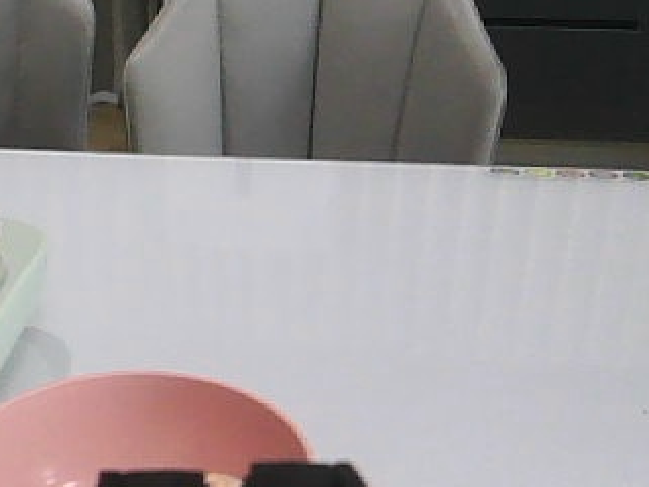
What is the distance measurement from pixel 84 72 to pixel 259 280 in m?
1.124

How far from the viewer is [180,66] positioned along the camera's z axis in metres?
1.288

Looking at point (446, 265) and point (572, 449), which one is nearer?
point (572, 449)

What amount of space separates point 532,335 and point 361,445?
17.0cm

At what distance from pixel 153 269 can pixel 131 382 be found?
0.859 feet

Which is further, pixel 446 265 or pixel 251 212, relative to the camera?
pixel 251 212

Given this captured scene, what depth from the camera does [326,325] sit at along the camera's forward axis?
23.72 inches

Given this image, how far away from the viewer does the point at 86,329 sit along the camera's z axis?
1.880 ft

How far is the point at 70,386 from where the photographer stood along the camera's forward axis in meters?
0.397

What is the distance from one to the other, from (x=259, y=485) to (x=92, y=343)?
1.530ft

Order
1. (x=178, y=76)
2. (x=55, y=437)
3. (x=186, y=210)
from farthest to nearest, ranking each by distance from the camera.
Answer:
(x=178, y=76) > (x=186, y=210) > (x=55, y=437)

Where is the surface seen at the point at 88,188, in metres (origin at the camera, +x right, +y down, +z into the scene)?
(-0.194, -0.046, 0.810)

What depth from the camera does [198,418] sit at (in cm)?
40.6

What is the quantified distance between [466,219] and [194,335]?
11.56 inches

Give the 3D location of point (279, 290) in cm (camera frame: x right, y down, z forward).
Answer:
(-2.9, 3.0, 64.5)

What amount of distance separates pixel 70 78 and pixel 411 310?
3.899 feet

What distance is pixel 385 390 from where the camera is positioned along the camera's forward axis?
535 mm

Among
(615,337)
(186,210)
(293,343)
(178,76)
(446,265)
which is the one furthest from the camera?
(178,76)

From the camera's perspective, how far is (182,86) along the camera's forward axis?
129.1 cm

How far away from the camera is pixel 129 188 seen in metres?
0.816

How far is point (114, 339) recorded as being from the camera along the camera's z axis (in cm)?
56.5

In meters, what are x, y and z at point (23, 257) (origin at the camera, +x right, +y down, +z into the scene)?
(-0.160, 0.007, 0.518)

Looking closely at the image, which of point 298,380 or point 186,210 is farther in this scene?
point 186,210
